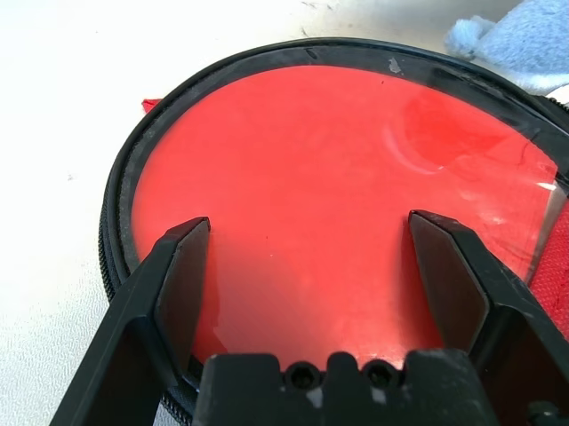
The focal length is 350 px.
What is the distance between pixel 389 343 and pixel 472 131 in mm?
103

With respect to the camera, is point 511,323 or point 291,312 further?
point 291,312

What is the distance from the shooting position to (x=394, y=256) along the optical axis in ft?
0.392

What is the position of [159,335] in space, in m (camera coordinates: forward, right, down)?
(0.076, -0.027, 0.026)

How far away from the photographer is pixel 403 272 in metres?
0.117

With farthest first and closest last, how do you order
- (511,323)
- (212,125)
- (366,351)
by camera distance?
(212,125)
(366,351)
(511,323)

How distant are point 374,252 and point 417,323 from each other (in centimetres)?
2.6

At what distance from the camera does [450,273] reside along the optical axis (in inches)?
3.52

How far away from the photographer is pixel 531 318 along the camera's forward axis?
0.067 metres

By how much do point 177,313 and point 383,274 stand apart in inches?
2.61

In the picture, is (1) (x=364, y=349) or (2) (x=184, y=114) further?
(2) (x=184, y=114)

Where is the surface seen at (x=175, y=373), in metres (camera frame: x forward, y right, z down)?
(0.085, -0.026, 0.039)

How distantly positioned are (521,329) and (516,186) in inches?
3.54

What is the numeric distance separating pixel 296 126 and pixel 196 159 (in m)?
0.045

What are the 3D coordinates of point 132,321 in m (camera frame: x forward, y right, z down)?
(0.071, -0.031, 0.022)

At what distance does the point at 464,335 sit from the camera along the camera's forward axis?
0.080 meters

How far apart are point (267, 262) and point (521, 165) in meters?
0.112

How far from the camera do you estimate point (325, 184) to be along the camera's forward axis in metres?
0.136

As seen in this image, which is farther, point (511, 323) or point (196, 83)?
point (196, 83)

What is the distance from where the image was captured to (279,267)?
11.8 cm

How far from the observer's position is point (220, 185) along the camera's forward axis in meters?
0.136

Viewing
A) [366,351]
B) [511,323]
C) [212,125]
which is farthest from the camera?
[212,125]

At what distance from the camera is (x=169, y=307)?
81mm
